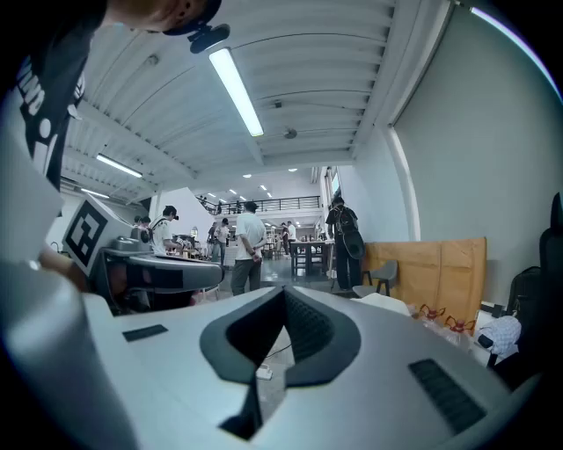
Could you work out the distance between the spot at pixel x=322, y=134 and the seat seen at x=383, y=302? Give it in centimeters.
Around 255 cm.
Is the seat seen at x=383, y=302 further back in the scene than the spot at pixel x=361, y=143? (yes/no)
no
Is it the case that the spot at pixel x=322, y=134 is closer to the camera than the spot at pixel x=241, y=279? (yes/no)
no
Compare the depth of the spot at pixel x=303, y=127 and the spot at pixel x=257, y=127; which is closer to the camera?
Should be the spot at pixel x=257, y=127.
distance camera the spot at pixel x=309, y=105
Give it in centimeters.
Approximately 151 cm.
